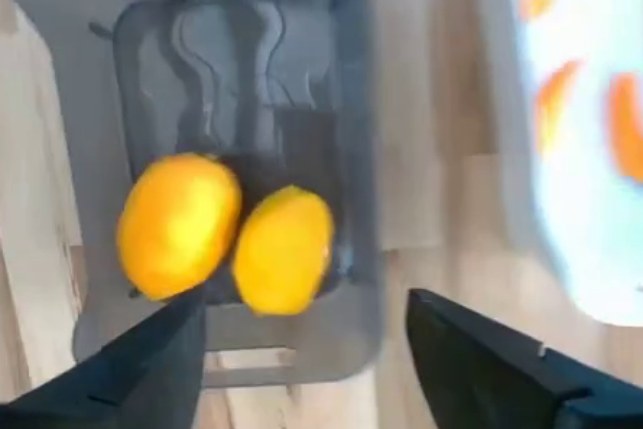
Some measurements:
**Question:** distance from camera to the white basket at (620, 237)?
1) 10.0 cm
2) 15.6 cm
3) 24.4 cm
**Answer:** 3

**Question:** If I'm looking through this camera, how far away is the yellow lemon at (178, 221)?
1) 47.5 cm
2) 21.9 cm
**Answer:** 2

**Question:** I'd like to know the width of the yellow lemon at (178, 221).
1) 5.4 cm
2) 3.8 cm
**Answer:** 1

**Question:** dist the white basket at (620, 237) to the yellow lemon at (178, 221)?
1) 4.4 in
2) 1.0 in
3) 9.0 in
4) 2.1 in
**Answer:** 3

